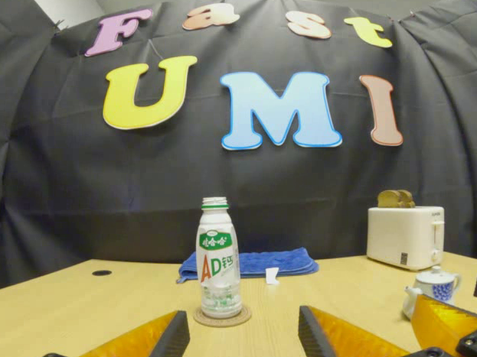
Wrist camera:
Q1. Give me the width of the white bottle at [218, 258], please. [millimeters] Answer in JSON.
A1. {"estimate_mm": 63}

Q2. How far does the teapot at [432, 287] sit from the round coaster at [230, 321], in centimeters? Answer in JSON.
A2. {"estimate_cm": 30.8}

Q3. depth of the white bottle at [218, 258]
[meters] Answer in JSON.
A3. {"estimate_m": 0.345}

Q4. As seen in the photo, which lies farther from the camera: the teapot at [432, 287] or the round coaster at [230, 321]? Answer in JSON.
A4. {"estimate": "round coaster"}

